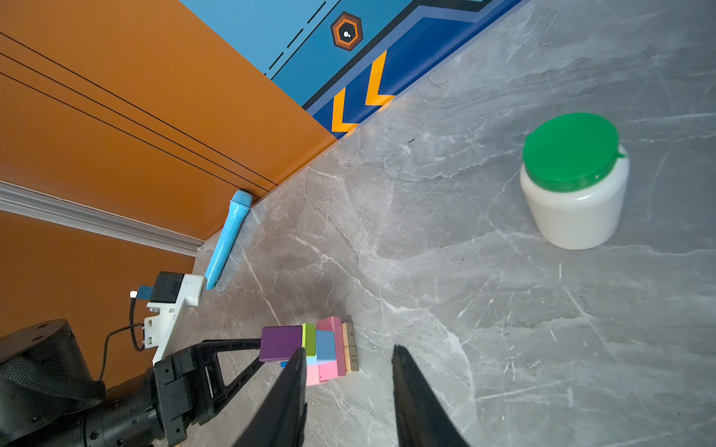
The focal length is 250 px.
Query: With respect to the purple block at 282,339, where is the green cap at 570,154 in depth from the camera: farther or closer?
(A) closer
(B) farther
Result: A
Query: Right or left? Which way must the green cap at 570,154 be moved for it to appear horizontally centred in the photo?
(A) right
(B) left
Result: B
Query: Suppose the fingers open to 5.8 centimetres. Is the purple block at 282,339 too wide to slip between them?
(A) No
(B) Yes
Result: A
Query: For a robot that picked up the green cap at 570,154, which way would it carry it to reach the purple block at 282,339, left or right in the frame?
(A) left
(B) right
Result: A
